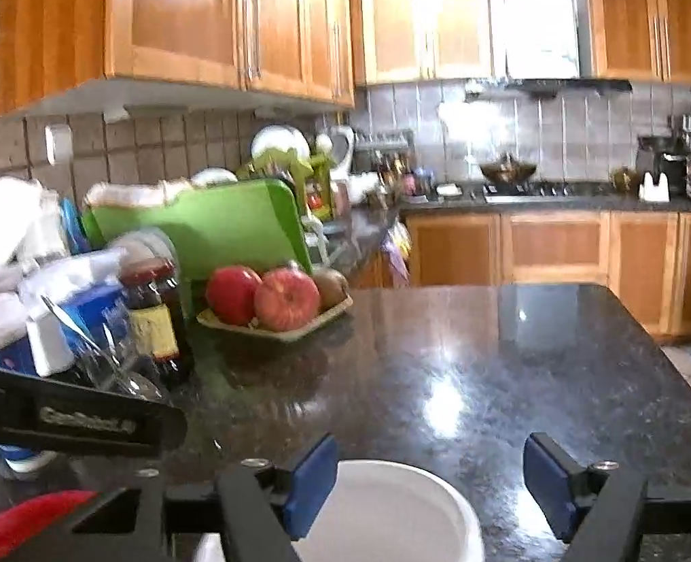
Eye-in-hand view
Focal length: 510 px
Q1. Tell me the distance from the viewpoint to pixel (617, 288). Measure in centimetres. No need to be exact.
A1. around 249 cm

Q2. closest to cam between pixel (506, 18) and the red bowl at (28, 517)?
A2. the red bowl at (28, 517)

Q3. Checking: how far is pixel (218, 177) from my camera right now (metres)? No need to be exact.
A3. around 1.41 m

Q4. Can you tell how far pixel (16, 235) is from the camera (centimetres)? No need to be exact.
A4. around 54 cm

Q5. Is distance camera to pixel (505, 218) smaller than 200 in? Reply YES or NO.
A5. YES

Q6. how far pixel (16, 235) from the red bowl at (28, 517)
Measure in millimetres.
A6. around 372 mm

